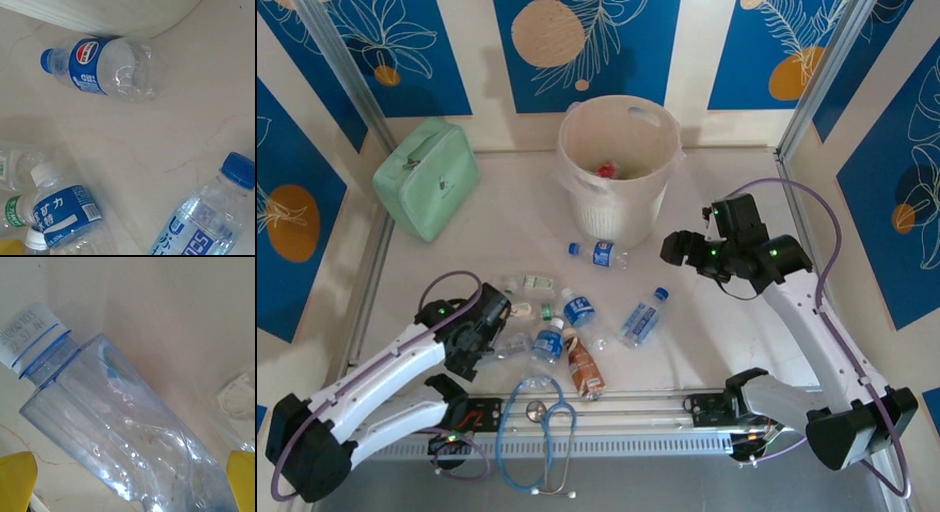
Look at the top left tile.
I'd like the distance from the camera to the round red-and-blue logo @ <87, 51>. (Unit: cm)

Along the camera's viewing axis, the round red-and-blue logo @ <87, 51> is 31.5 cm out.

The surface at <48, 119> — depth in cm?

Measured from the camera, the surface at <48, 119> is 41.9 cm away.

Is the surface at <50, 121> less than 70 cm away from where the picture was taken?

yes

